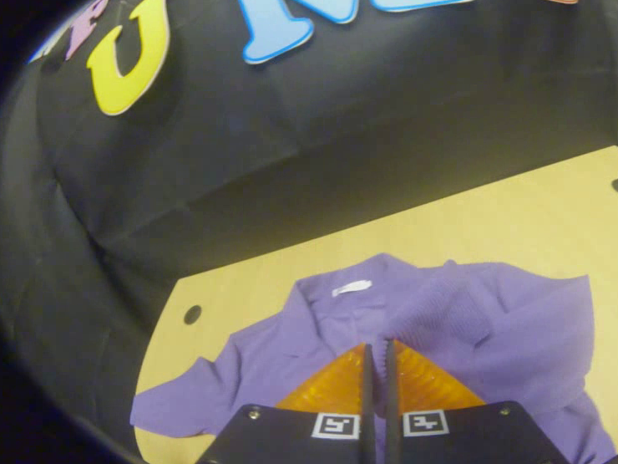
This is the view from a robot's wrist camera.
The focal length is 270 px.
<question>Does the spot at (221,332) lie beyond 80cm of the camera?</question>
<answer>No.</answer>
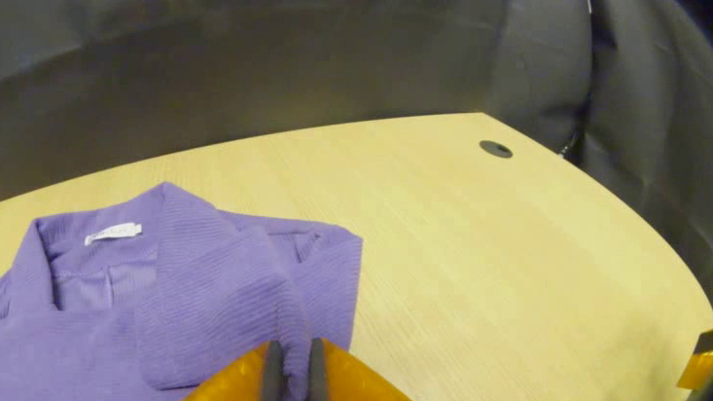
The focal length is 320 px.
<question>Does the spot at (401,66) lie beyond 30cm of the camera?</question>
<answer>Yes.</answer>
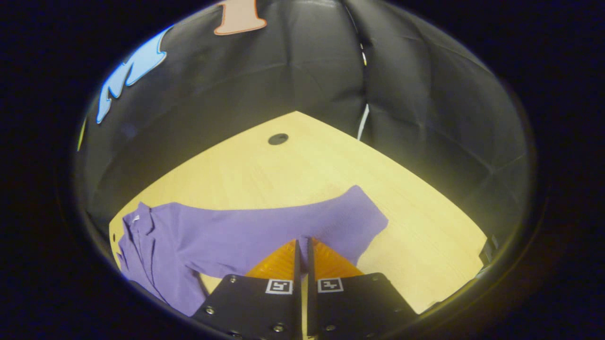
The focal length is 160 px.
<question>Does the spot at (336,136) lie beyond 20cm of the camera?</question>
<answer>Yes.</answer>
